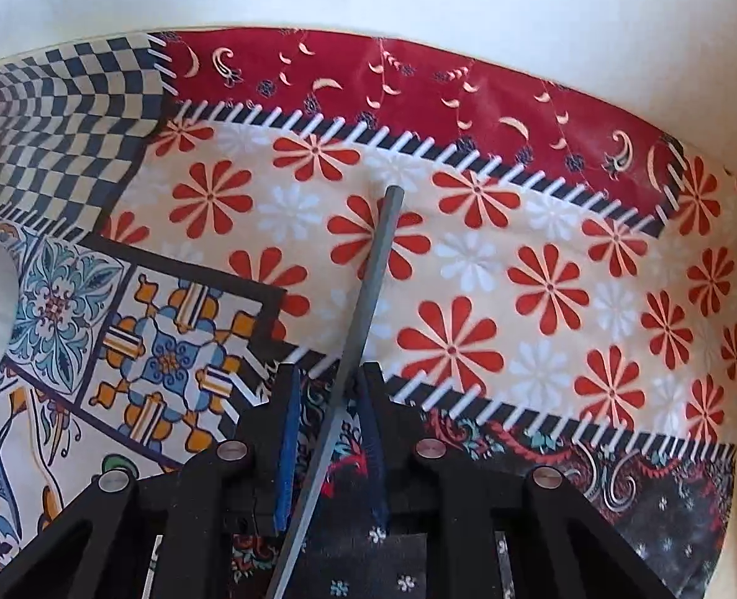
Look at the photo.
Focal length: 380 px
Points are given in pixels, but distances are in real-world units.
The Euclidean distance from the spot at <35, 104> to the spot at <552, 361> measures 35.0 centimeters.
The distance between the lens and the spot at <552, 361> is 13.5 centimeters.
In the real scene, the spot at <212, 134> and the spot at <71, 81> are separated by 12.2 centimeters, point to point.
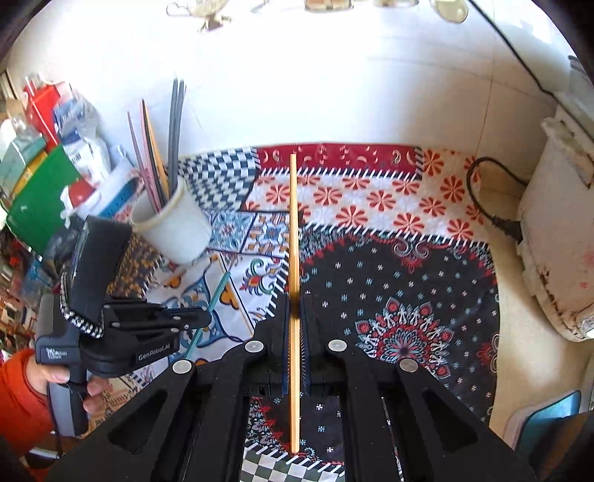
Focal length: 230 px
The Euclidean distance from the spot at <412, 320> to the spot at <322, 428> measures 13.5 centimeters.
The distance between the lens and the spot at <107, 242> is 10.3 centimeters.
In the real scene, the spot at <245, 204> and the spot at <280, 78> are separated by 19.1 centimeters, point to point.
